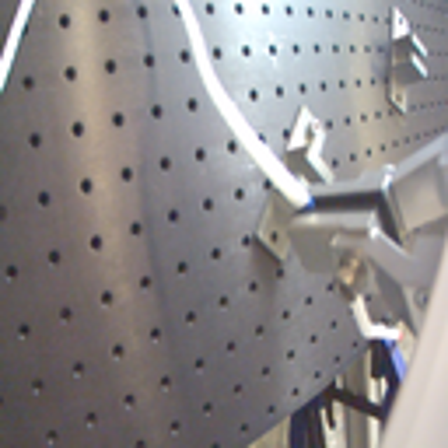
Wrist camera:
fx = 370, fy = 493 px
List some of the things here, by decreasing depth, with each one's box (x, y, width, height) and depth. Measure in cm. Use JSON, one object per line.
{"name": "metal bracket", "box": [388, 7, 39, 109], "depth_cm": 33.3}
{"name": "metal bracket", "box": [256, 108, 76, 154], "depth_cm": 24.8}

